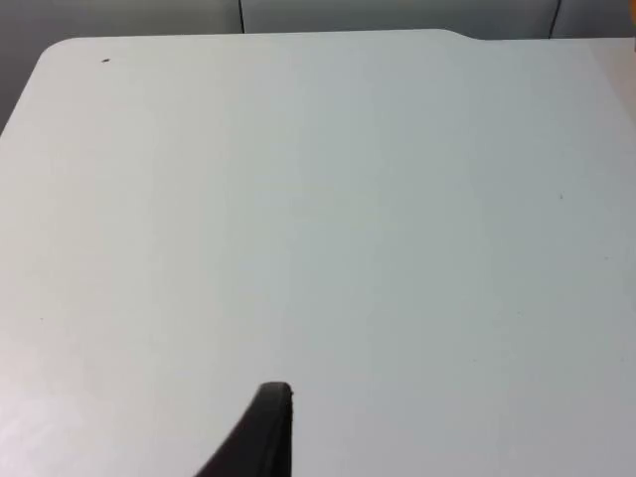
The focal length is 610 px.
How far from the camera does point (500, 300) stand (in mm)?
495

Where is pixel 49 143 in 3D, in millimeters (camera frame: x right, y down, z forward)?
(-282, -110, 636)

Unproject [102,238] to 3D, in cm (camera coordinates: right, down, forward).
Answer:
(-19.5, -0.9, 54.7)

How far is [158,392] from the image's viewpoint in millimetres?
446

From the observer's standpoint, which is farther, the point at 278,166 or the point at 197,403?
the point at 278,166

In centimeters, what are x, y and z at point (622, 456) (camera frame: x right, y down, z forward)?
(20.1, 13.8, 41.0)

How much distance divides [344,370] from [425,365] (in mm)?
61

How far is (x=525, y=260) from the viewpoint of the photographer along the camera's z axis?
52.2 cm

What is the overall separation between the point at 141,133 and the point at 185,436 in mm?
349

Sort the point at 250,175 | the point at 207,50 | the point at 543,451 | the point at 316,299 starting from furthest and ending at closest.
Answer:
the point at 207,50
the point at 250,175
the point at 316,299
the point at 543,451

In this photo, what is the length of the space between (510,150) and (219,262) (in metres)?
0.314

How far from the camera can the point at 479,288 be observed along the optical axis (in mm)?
503

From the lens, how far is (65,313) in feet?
1.620

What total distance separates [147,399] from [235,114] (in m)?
0.341

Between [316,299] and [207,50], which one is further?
[207,50]

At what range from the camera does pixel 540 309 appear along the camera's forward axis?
488mm

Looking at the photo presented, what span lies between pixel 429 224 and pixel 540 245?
0.096 metres

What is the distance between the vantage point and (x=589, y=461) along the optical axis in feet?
1.340

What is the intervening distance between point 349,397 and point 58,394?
211mm

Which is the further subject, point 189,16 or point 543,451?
point 189,16

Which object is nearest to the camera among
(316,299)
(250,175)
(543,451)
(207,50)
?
(543,451)

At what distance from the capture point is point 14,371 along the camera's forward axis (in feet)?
1.506

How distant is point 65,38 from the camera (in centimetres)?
84.8
